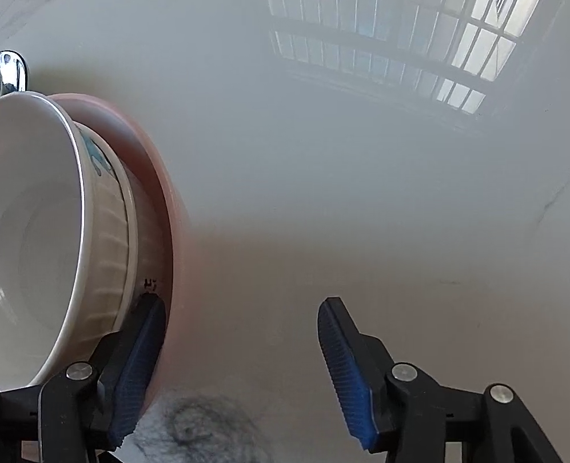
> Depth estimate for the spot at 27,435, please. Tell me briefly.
Its depth is about 2.2 in.
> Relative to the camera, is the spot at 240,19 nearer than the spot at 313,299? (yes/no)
No
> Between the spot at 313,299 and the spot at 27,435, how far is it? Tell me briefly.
My estimate is 5.2 in.
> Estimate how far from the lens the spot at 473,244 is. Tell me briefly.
I'd estimate 6.4 in.
